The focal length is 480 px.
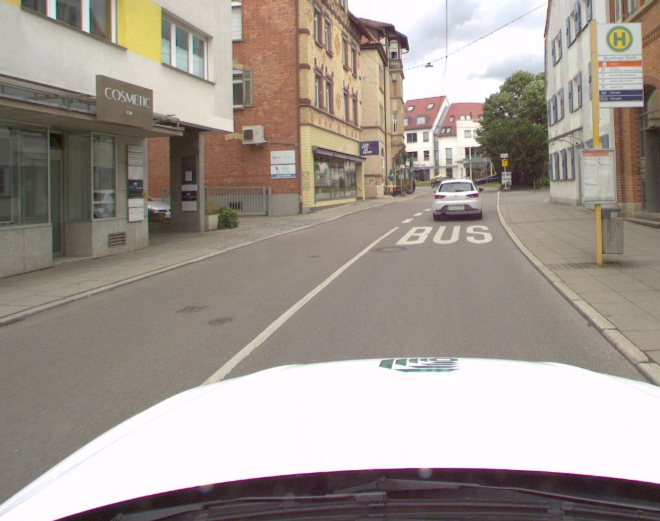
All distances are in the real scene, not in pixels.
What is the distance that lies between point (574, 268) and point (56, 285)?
312 inches

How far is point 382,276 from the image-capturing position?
25.4 ft

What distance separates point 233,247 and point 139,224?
2.13 metres

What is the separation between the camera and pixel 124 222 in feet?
38.0

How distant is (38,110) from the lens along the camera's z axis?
804cm

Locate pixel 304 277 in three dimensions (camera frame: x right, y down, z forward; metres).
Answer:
(-0.35, 0.24, 8.01)

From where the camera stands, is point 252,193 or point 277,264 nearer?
point 277,264

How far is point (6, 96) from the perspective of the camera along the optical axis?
7517mm

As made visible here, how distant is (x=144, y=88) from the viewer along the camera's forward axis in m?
9.94

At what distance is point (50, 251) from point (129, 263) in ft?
4.26

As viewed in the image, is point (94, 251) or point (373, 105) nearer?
point (94, 251)

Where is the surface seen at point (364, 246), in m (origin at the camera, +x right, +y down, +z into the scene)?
(0.86, -0.34, 11.37)

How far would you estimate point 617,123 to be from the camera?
504 inches

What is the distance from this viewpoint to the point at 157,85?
1212 cm

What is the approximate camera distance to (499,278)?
6962mm

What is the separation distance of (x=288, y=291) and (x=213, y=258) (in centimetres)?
427

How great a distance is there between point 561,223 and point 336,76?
55.7 feet

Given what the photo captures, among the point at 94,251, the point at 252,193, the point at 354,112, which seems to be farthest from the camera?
the point at 354,112

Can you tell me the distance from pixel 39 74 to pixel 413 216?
43.0ft

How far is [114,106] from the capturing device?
9.36 m

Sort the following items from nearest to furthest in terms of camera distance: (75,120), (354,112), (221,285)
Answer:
(221,285) < (75,120) < (354,112)

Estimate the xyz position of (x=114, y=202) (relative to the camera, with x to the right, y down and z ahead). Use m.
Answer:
(-4.50, -1.32, 11.25)
